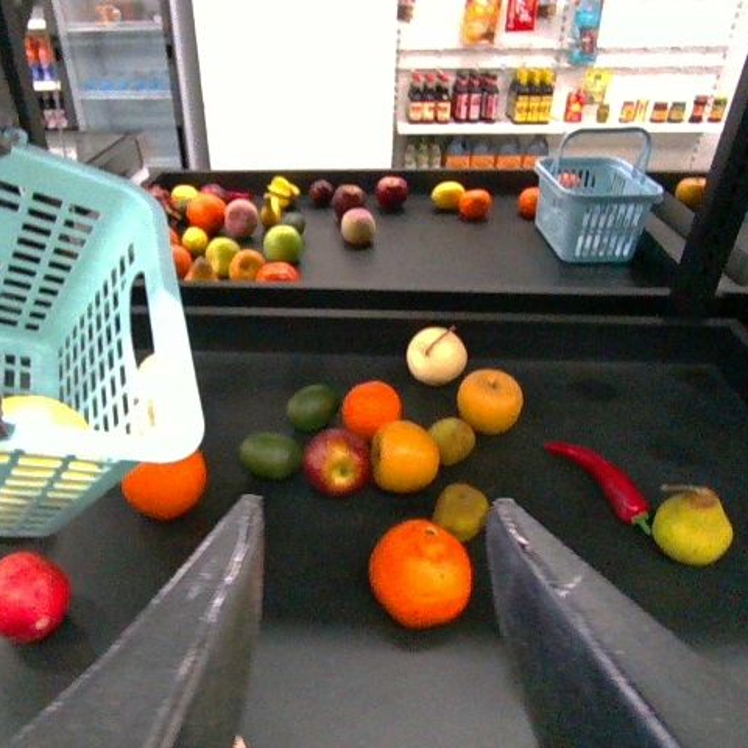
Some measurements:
<question>Of the left or right border of the picture, which does the red chilli sit nearer to?</question>
<answer>right</answer>
<question>If the arm reached for the image centre instead of the red chilli, which way would it be off from the red chilli, right or left?</question>
<answer>left</answer>
<question>If the round stemmed yellow-orange fruit @ (x=491, y=402) is handed over to where the red apple sits, which way does it travel in the image, right or left?</question>
<answer>left</answer>
<question>Suppose a cable pulls the orange @ (x=423, y=571) and the round stemmed yellow-orange fruit @ (x=491, y=402) toward the lens at the same speed. Does the orange @ (x=423, y=571) arrive first?</question>
<answer>yes</answer>
<question>The arm sets a ruler down so it separates the lemon from the orange @ (x=423, y=571). Which side of the ruler is the lemon on in the image, left or right?</question>
<answer>right</answer>
<question>Taking max over x of the image's centre point and the lemon, which would be picked, the object or the centre?</question>
<answer>the object</answer>
